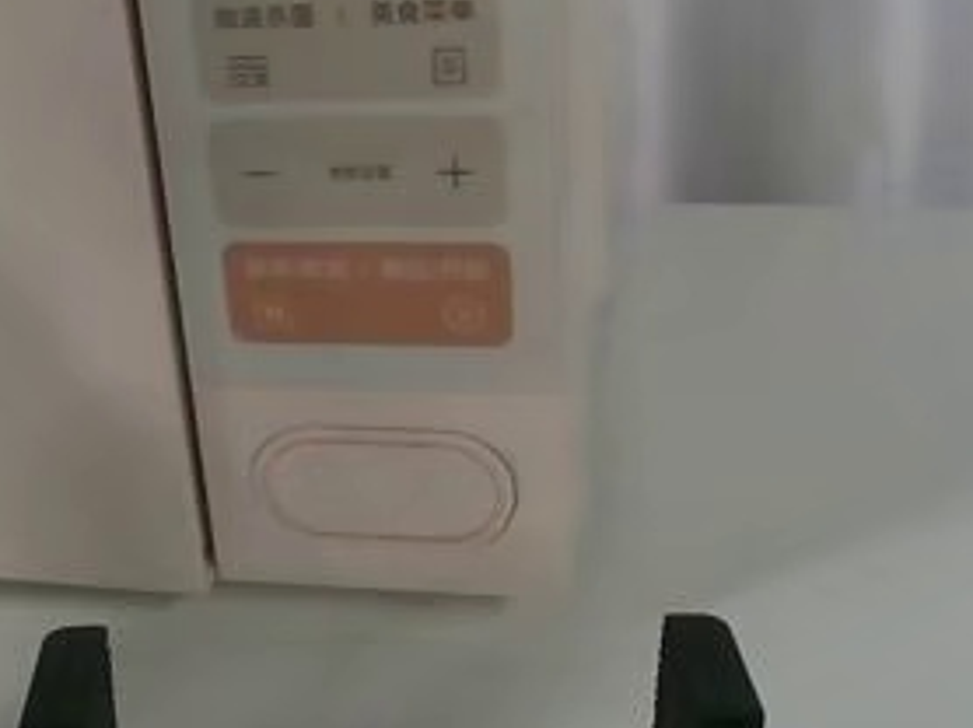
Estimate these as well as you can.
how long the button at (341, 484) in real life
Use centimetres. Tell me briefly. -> It's about 5.4 cm long.
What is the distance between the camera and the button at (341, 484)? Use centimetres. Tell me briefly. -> That's 29.8 cm.
